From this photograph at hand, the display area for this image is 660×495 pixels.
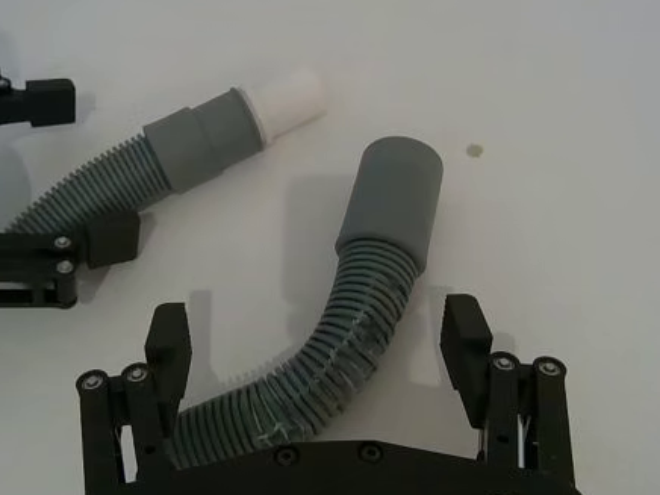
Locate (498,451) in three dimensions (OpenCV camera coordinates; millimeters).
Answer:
(37, 45, 132)

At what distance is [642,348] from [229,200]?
0.423 feet

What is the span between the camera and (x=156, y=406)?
0.460 feet

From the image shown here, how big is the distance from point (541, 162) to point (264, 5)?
127 mm

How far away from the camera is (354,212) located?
0.546ft

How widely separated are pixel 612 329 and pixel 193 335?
11.8 centimetres

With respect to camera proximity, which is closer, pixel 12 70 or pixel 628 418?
pixel 628 418

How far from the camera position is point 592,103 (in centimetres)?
19.6

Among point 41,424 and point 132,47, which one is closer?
point 41,424

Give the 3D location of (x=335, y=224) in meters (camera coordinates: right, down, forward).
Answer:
(0.001, -0.007, 0.189)

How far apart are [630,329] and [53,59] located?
23.5 centimetres

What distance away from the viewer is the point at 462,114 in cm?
20.1

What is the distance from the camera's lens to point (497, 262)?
0.175 meters

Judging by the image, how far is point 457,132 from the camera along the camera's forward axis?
0.198m

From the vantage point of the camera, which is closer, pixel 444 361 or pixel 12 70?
pixel 444 361

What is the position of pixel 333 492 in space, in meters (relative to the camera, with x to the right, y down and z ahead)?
(0.001, 0.044, 0.106)

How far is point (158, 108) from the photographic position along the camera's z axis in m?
0.222

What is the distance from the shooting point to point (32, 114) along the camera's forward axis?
0.672 ft

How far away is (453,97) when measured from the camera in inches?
8.05

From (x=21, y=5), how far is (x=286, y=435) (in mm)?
234

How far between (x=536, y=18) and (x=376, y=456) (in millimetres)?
171
